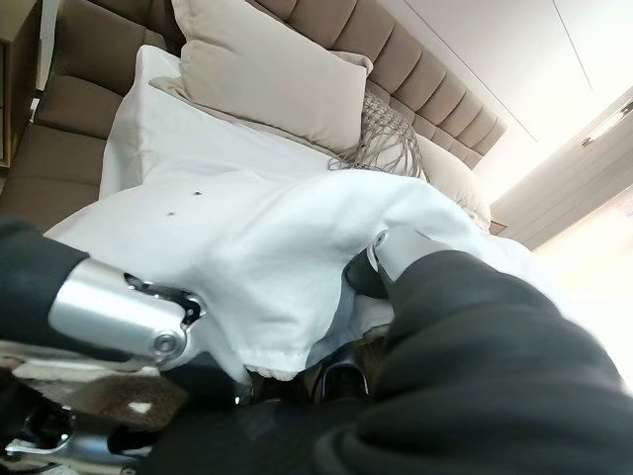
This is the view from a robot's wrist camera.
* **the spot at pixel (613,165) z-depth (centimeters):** 214.7
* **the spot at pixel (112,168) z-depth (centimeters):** 64.7
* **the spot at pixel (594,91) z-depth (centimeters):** 198.2
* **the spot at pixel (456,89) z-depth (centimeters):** 147.2
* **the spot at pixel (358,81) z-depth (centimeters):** 111.0
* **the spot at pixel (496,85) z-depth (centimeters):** 173.0
